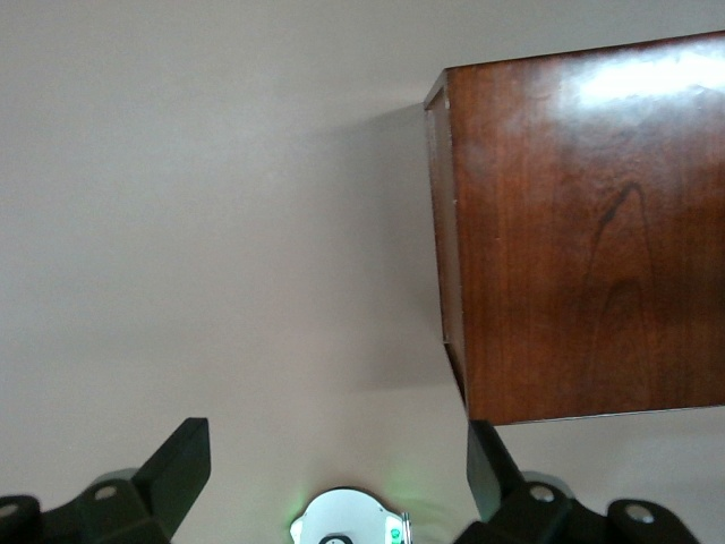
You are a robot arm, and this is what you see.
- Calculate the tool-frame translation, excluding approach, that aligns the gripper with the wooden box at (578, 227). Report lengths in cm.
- Right by 20.2 centimeters, up by 8.6 centimeters.
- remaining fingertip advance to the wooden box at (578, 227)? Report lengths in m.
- Approx. 0.241 meters.
